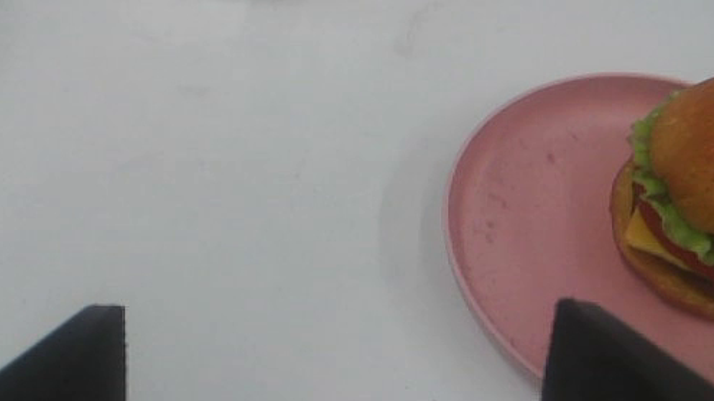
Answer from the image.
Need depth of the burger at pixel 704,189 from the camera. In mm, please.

approx. 302 mm

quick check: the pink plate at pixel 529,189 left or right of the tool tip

right

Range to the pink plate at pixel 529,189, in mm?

approx. 408 mm

